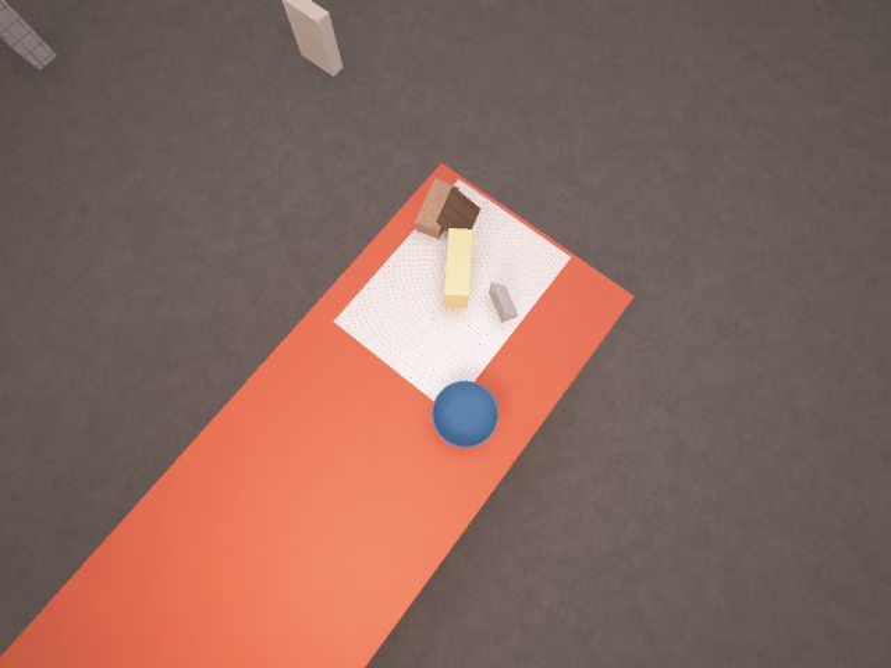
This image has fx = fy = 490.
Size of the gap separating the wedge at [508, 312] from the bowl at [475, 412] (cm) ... 14.4
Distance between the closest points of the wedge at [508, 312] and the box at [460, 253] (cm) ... 4.4
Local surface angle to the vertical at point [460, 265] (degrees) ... 90
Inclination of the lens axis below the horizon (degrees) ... 75
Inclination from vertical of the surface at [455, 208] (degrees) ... 53
